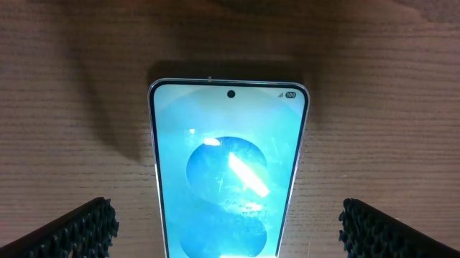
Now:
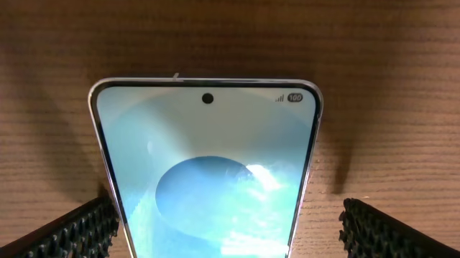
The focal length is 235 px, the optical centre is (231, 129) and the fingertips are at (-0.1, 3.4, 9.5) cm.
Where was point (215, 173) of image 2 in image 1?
[232, 150]
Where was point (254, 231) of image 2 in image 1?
[258, 199]
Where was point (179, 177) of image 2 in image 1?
[206, 152]
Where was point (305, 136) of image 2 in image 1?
[296, 125]
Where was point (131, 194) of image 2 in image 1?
[168, 165]
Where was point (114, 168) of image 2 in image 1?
[159, 146]
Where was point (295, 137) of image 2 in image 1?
[290, 125]
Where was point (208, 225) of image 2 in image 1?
[223, 192]
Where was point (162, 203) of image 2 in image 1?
[191, 172]
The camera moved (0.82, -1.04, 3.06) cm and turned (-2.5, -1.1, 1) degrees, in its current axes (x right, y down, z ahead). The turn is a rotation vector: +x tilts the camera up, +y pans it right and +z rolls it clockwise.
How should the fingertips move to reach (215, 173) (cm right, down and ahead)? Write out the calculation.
In image 1: (232, 150)
Lens distortion: small
Without the rotation = (232, 150) rotated by (2.5, 1.1, -1) degrees = (237, 140)
Disparity in y = 140 − 173 = -33 px
Pixels from centre = 140 − 129 = 11 px
Depth = (focal length × move down − pixels from centre × move ahead) / disparity = (235 × (-1.04) − 11 × 3.06) / (-33) = (-244.4 − 33.66) / (-33) = -278.06 / (-33) = 8.4 cm
Right of the camera = (x − centre x) × depth / focal length = (215 − 231) × 8.4 / 235 = -0.6 cm
Down from the camera = (y − centre y) × depth / focal length = (173 − 129) × 8.4 / 235 = 1.6 cm
From the fingertips = (right, down, depth) − fingertips = (-0.6, 1.6, 8.4) − (-0.1, 3.4, 9.5) = (-0.5, -1.8, -1.1) cm
Between the fingers? no
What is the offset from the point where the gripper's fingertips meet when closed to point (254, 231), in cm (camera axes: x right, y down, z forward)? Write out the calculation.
In image 1: (258, 199)
Lens distortion: small
Without the rotation = (258, 199) rotated by (2.5, 1.1, -1) degrees = (263, 188)
Disparity in y = 188 − 231 = -43 px
Pixels from centre = 188 − 129 = 59 px
Depth = (focal length × move down − pixels from centre × move ahead) / disparity = (235 × (-1.04) − 59 × 3.06) / (-43) = (-244.4 − 180.54) / (-43) = -424.94 / (-43) = 9.9 cm
Right of the camera = (x − centre x) × depth / focal length = (254 − 231) × 9.9 / 235 = 1.0 cm
Down from the camera = (y − centre y) × depth / focal length = (231 − 129) × 9.9 / 235 = 4.3 cm
From the fingertips = (right, down, depth) − fingertips = (1.0, 4.3, 9.9) − (-0.1, 3.4, 9.5) = (1.1, 0.9, 0.4) cm
Between the fingers? yes
